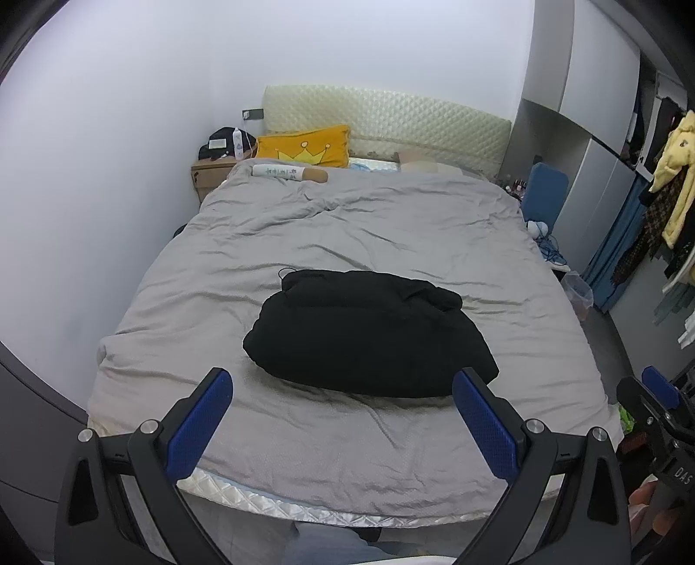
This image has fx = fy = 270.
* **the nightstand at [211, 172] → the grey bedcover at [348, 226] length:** 1.19 m.
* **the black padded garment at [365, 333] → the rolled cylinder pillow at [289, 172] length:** 1.15 m.
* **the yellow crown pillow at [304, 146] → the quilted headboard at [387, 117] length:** 0.61 m.
